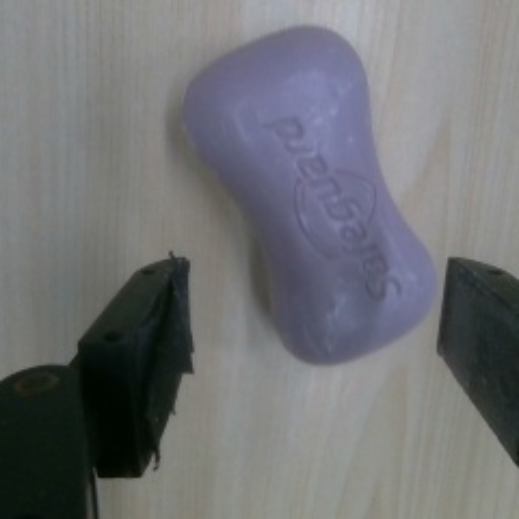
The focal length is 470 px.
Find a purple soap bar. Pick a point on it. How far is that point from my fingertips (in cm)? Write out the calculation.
Where the fingertips would meet: at (311, 286), depth ~ 11.2 cm
Purple soap bar: at (275, 111), depth ~ 12.2 cm
Ahead = object depth - fingertip depth = 12.2 - 11.2 = 1.0 cm
Right of the fingertips ~ -0.8 cm
Down from the fingertips ~ -4.5 cm
Total distance = sqrt(ahead**2 + right**2 + down**2) = sqrt(1.0**2 + (-0.8)**2 + (-4.5)**2) = 4.7 cm
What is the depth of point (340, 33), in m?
0.148
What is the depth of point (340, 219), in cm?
13.0
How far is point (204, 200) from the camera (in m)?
0.151
